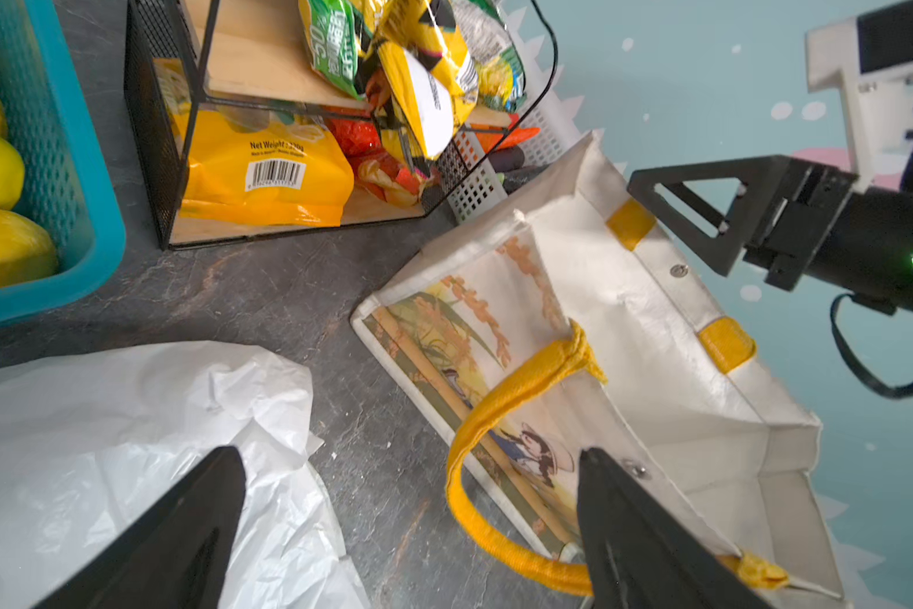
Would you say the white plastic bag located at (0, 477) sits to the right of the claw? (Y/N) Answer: N.
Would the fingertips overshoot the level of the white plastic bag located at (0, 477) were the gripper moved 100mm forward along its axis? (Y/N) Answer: Y.
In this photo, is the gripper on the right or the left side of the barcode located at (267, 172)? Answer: right
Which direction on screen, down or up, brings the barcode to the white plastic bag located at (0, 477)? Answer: down
